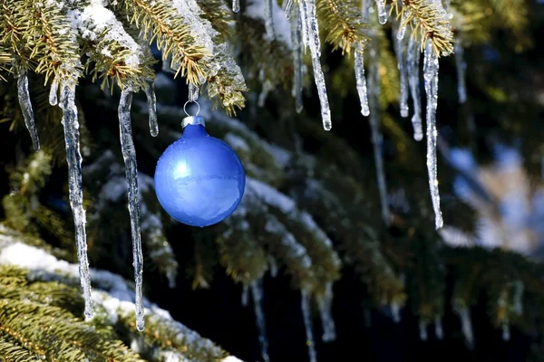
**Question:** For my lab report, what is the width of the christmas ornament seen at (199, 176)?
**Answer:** roughly 0.060 m

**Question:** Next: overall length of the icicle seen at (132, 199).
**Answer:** roughly 0.162 m

